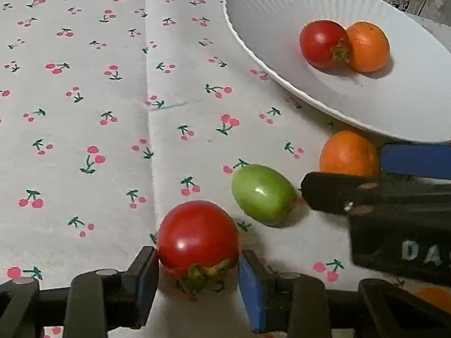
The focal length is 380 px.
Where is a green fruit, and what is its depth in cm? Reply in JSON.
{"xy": [261, 192], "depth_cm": 18.5}
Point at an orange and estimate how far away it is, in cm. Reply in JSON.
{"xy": [367, 39], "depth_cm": 26.5}
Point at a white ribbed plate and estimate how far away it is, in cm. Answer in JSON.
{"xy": [421, 99], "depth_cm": 25.9}
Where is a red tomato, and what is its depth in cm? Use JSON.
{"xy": [325, 44], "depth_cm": 25.7}
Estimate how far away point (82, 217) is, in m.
0.184
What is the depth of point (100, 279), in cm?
10.3
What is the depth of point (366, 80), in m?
0.285
